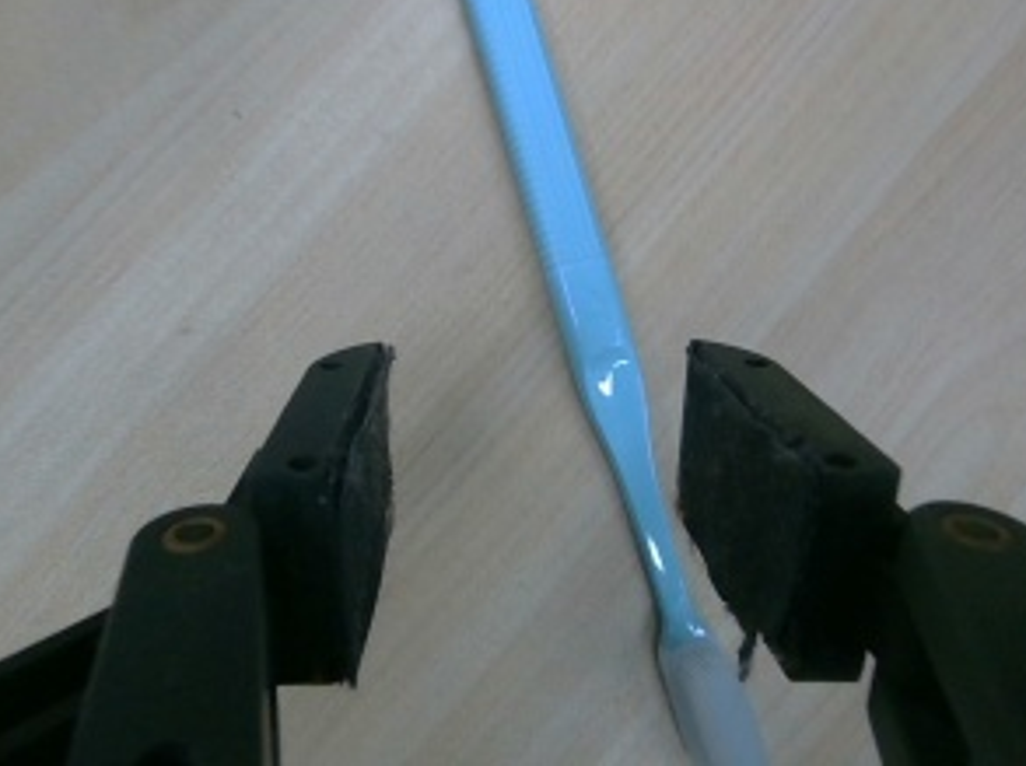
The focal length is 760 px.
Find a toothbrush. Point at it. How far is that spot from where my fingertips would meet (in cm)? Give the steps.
Where the fingertips would meet: pixel (540, 397), depth ≈ 11.4 cm
Toothbrush: pixel (558, 190), depth ≈ 14.5 cm
Forward = object depth - fingertip depth = 14.5 - 11.4 = 3.1 cm
Right of the fingertips ≈ 0.6 cm
Down from the fingertips ≈ -3.7 cm
Total distance = √(forward² + right² + down²) = √(3.1² + 0.6² + (-3.7)²) = 4.9 cm
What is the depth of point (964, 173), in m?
0.156
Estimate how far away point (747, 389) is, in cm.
8.7
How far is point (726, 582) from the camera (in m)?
0.089
